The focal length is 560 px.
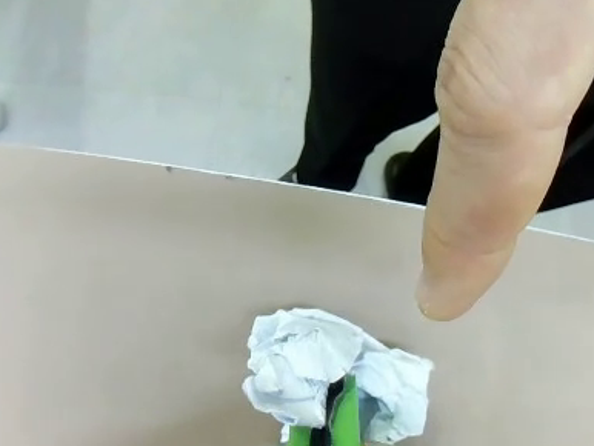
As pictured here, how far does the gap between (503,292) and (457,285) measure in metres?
0.081

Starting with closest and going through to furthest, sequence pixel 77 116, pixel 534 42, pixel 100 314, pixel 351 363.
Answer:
pixel 534 42 → pixel 351 363 → pixel 100 314 → pixel 77 116

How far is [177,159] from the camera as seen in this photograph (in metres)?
1.074

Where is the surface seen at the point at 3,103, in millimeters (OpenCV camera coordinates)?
(-627, -267, 1070)

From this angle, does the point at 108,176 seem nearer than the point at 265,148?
Yes

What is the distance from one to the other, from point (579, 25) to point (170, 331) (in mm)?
139

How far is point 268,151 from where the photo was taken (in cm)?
109.4

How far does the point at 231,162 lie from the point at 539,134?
1.022 metres

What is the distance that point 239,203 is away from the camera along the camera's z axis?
0.174 metres

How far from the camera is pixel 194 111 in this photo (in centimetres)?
109.9

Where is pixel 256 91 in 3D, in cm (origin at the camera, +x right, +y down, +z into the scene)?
(-8.2, -27.0, 112.0)

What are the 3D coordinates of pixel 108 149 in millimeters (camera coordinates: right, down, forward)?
(-375, -150, 1067)

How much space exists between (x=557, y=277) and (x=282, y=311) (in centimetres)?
9.6

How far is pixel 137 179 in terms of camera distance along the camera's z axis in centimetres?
17.3

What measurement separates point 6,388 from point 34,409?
0.012 metres

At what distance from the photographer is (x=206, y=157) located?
1.080 metres

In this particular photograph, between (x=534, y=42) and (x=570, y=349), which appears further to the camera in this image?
(x=570, y=349)

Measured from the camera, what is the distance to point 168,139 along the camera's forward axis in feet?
3.553

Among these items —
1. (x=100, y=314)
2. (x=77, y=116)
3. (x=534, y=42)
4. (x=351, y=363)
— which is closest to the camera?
(x=534, y=42)

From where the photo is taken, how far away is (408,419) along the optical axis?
0.146 meters

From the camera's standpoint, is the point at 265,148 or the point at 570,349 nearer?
the point at 570,349

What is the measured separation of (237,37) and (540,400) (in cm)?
109.3

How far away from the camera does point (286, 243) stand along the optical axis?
0.173 metres
